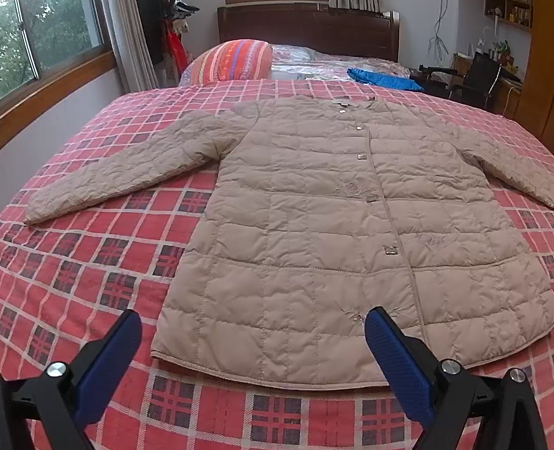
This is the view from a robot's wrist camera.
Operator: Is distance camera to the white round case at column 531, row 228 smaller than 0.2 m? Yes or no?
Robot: white round case not found
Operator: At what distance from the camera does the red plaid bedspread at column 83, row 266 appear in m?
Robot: 0.301
